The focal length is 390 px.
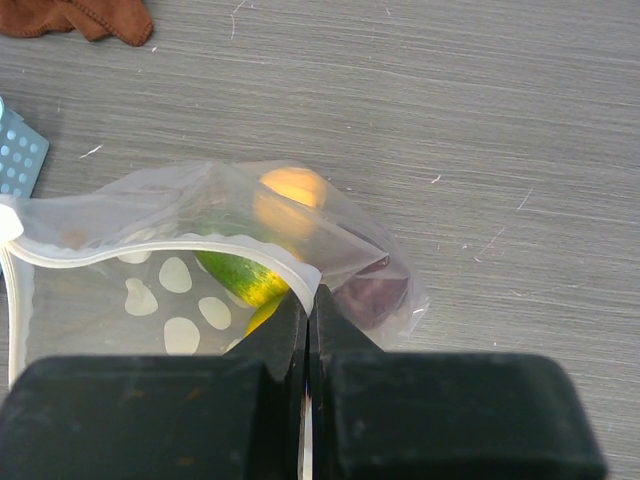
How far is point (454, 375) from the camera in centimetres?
3.4

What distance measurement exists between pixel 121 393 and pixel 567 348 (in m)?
0.437

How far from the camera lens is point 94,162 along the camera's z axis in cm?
38.2

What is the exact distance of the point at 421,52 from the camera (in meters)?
0.411

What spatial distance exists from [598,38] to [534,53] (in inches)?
2.93

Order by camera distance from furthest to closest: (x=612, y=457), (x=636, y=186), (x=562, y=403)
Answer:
(x=636, y=186) → (x=612, y=457) → (x=562, y=403)

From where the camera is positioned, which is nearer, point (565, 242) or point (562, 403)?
point (562, 403)

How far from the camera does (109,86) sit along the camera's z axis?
0.394 meters

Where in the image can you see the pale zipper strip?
[151, 249]

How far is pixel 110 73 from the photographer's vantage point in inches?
15.58

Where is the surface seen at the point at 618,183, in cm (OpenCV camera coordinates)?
(31.2, -6.3, 39.9)

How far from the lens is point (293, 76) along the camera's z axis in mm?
402

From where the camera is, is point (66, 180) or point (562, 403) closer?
point (562, 403)

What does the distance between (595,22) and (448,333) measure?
37.6 centimetres

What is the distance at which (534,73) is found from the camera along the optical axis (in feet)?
1.354

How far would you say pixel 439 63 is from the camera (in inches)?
16.15

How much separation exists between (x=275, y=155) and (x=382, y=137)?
10.9 centimetres

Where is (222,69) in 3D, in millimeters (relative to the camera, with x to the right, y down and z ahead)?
(-95, -180, 401)
